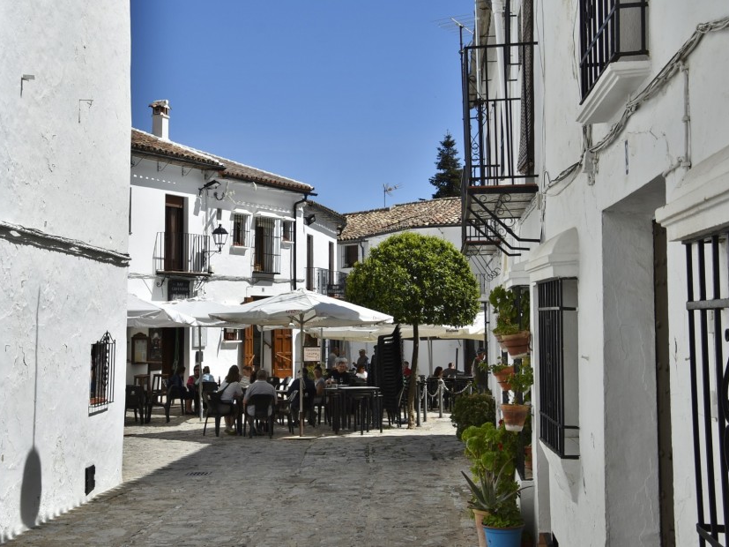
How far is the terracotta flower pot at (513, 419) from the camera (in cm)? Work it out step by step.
Edges: (500, 409), (529, 409)
True size ≈ 24.3 cm
Apparent size = 529 - 500 = 29 px
Focal length ≈ 910 px
Depth = focal length * true size / apparent size = 910 * 24.3 / 29 = 762.5 cm
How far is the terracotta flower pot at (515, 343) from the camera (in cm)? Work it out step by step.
Edges: (497, 340), (530, 336)
True size ≈ 30.0 cm
Apparent size = sqrt((530 - 497)^2 + (340 - 336)^2) = 33 px
Depth = focal length * true size / apparent size = 910 * 30.0 / 33 = 827.3 cm
